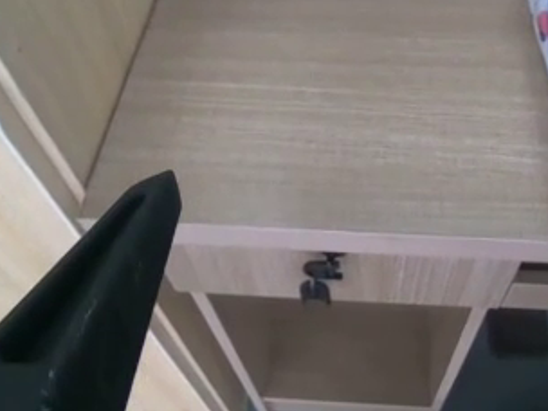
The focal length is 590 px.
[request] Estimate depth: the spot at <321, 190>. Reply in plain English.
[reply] Maybe 15.6 inches.
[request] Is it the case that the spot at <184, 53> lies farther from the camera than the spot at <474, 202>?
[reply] Yes
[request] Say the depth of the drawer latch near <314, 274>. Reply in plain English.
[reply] About 16.6 inches.
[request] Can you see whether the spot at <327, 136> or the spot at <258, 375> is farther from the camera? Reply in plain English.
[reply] My answer is the spot at <258, 375>.
